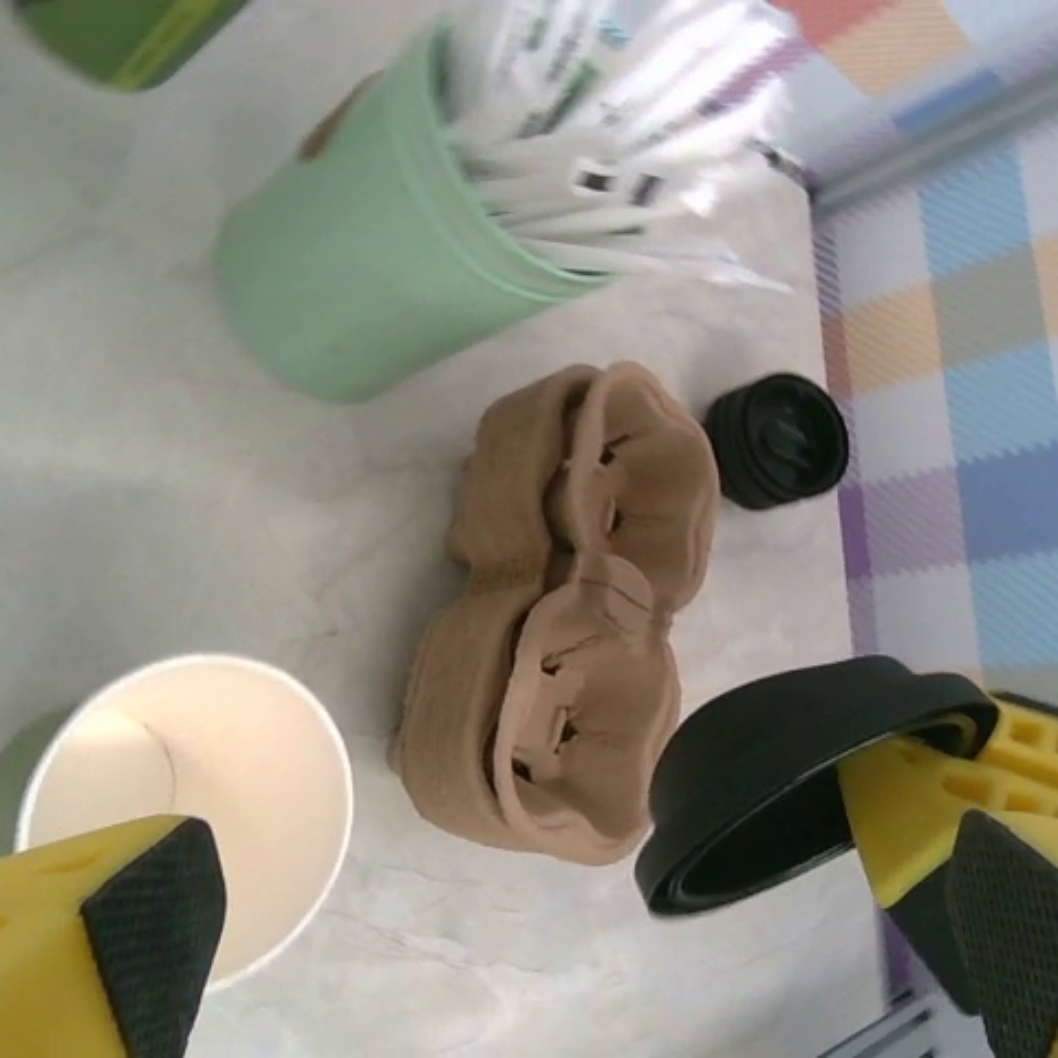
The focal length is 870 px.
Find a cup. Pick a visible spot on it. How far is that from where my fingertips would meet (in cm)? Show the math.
Where the fingertips would meet: at (585, 859), depth ≈ 9.3 cm
Cup: at (210, 737), depth ≈ 30.4 cm
Ahead = object depth - fingertip depth = 30.4 - 9.3 = 21.1 cm
Right of the fingertips ≈ -13.1 cm
Down from the fingertips ≈ 3.7 cm
Straight-line distance = √(ahead² + right² + down²) = √(21.1² + (-13.1)² + 3.7²) = 25.1 cm
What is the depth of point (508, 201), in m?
0.272
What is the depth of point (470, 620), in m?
0.353
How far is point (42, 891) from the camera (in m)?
0.072
